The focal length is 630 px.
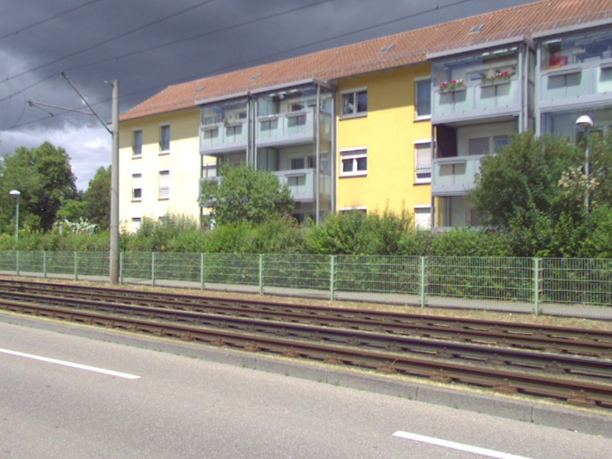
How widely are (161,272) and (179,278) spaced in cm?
88

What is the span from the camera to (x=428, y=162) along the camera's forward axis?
26569mm

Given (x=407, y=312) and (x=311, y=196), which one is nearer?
(x=407, y=312)

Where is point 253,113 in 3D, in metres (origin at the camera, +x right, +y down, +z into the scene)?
(-2.56, -5.41, 30.08)

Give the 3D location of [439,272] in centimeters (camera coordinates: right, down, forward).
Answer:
(340, 107, 1646)

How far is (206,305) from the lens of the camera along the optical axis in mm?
14430

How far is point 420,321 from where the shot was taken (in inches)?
495

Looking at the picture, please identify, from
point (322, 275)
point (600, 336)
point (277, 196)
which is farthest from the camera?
point (277, 196)

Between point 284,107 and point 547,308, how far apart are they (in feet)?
67.2

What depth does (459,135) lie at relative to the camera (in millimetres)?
25660

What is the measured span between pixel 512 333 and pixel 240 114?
2505 centimetres

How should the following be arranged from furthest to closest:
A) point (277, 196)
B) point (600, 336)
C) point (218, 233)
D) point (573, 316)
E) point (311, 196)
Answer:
point (311, 196), point (277, 196), point (218, 233), point (573, 316), point (600, 336)

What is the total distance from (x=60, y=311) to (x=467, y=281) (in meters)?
9.67

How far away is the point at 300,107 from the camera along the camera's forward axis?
107 feet

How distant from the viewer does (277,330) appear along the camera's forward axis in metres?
10.9

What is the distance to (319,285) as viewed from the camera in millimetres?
18934

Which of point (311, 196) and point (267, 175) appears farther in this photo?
point (311, 196)

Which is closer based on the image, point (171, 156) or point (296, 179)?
point (296, 179)

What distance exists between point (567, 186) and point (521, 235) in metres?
1.85

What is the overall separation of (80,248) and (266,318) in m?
17.4

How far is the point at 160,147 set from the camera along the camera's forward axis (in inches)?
1439

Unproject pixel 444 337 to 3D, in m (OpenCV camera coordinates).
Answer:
(2.32, 1.76, 10.77)

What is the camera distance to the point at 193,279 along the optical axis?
75.5 feet
